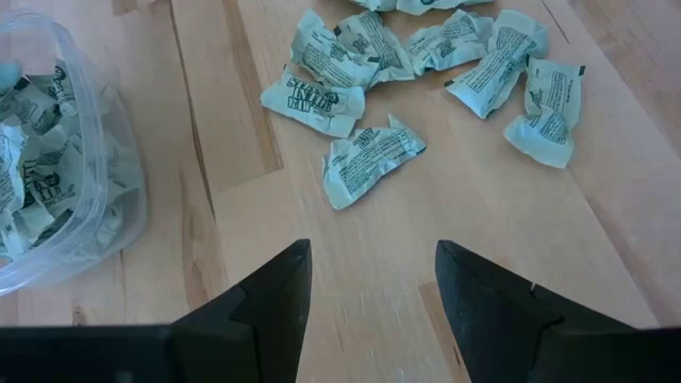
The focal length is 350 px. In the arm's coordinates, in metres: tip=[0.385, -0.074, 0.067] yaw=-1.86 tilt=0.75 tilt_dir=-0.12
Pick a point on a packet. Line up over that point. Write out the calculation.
Packet: pixel (363, 157)
Where the gripper would land: (384, 281)
Error right in the image ≈ -0.008 m
Error up in the image ≈ 0.058 m
Image right, in the arm's axes = (cos(yaw), sin(yaw)) = (cos(-1.86), sin(-1.86)) = (-0.285, -0.958)
Image up, in the arm's axes = (-sin(yaw), cos(yaw)) = (0.958, -0.285)
Move = error right × image right + error up × image up = -0.008 × (-0.285, -0.958) + 0.058 × (0.958, -0.285) = (0.058, -0.009) m
Target = tip + move = (0.385, -0.074) + (0.058, -0.009) = (0.443, -0.083) m
Length of the move = √(0.058² + (-0.009)²) = 0.059 m
Lined up already (within 0.02 m)? 0.059 ≥ 0.02, so no
